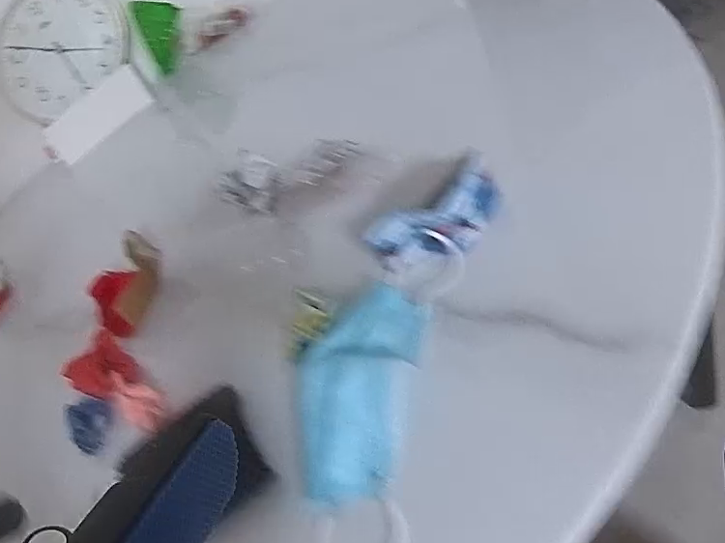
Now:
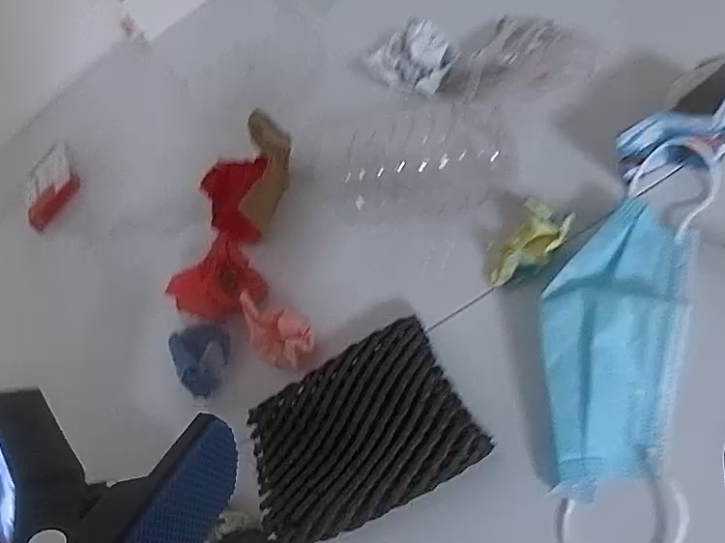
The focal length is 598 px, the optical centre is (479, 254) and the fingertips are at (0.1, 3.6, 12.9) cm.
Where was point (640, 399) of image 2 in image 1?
[373, 438]
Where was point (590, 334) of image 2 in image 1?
[332, 389]
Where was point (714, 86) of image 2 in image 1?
[443, 185]
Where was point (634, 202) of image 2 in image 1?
[381, 285]
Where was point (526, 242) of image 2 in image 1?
[304, 323]
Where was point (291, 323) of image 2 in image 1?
[149, 395]
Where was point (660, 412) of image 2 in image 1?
[389, 447]
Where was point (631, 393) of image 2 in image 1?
[366, 433]
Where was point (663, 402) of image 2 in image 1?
[392, 439]
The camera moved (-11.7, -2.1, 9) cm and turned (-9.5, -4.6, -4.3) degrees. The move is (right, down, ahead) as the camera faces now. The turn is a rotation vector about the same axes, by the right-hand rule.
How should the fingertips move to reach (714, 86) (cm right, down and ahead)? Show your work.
Match in image 1: (443, 185)
Lens distortion: too large to triangulate
Depth: about 31.0 cm
Right of the camera: about 13.3 cm
Down from the camera: about -9.5 cm
Offset = (right, down, depth) - fingertips = (13.3, -9.5, 31.0) - (0.1, 3.6, 12.9) = (13.2, -13.1, 18.1) cm
Between the fingers? no
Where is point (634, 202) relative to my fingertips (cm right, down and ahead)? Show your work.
Match in image 1: (381, 285)
Lens distortion: small
With the camera's turn undone = (381, 285) rotated by (9.5, 4.6, 4.3) degrees = (431, 180)
Shift in x = 431 - 634 = -203 px
Pixels from centre = 431 - 479 = -48 px
Depth = (focal length * move right - pixels from centre * move ahead) / shift = (598 * (-11.7) - (-48) * 9) / (-203) = (-6996.6 - (-432)) / (-203) = -6564.6 / (-203) = 32.3 cm
Right of the camera: about 8.6 cm
Down from the camera: about -2.9 cm
Offset = (right, down, depth) - fingertips = (8.6, -2.9, 32.3) - (0.1, 3.6, 12.9) = (8.5, -6.5, 19.4) cm
Between the fingers? no
